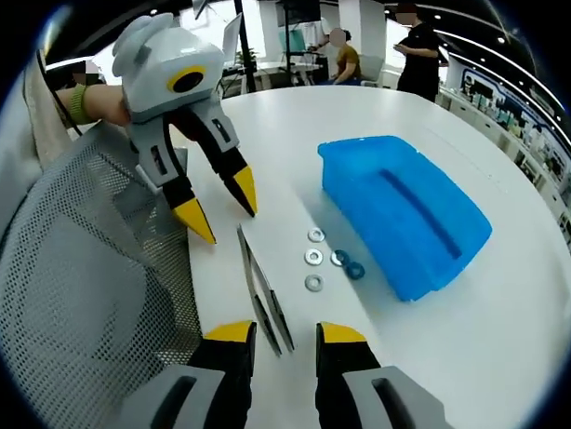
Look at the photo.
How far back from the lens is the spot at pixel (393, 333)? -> The depth of the spot at pixel (393, 333) is 112 mm.
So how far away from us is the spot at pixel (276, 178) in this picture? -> The spot at pixel (276, 178) appears at a camera distance of 238 mm.
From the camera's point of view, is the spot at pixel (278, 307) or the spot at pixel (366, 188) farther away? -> In this photo, of the spot at pixel (366, 188) and the spot at pixel (278, 307), the more distant one is the spot at pixel (366, 188).
